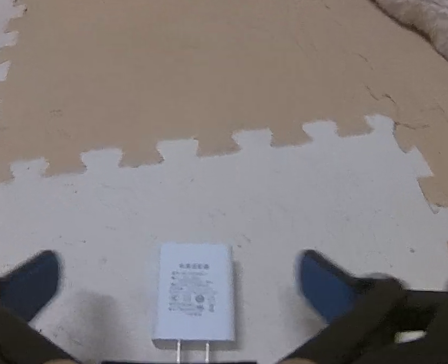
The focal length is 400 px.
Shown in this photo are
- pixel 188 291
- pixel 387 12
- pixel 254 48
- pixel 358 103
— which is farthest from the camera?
pixel 387 12

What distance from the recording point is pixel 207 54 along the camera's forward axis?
299mm

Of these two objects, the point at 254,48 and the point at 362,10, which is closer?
the point at 254,48

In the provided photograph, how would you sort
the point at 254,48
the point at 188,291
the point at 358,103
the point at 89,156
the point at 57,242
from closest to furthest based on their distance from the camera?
the point at 188,291, the point at 57,242, the point at 89,156, the point at 358,103, the point at 254,48

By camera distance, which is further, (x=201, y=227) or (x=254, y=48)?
(x=254, y=48)

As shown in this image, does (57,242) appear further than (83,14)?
No

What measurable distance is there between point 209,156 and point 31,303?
155 mm

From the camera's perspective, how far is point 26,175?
22.9cm

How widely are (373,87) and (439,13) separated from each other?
0.104m

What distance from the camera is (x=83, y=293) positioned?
19.2 cm

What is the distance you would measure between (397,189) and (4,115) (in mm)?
273

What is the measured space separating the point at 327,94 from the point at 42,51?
9.09 inches

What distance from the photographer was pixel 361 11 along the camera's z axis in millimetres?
349

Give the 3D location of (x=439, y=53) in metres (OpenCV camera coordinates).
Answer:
(0.203, -0.114, 0.320)

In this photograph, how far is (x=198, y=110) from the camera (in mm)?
265

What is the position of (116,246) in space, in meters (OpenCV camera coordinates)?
(-0.057, 0.035, 0.208)

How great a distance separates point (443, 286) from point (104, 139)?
22.7 centimetres

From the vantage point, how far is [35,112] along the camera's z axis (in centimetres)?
25.8

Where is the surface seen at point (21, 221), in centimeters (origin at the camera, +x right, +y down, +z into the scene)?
(-11.7, 2.5, 21.2)

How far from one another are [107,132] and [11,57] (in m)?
0.131

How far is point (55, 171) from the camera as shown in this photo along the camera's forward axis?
0.232 m

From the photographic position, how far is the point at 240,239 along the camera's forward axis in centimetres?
21.5

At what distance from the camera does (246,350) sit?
0.595 ft
